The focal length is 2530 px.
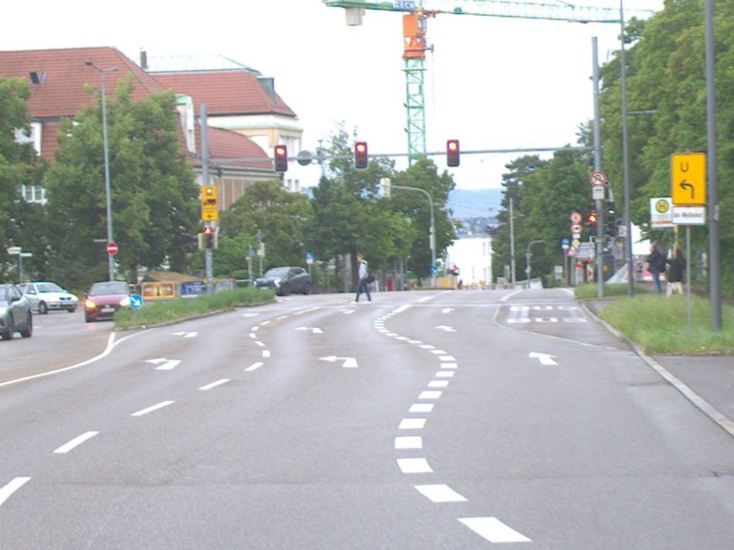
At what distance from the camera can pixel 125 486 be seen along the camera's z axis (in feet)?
62.7

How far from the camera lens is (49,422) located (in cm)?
2716

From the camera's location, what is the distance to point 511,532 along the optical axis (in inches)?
606

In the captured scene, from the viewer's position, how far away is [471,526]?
1559 centimetres
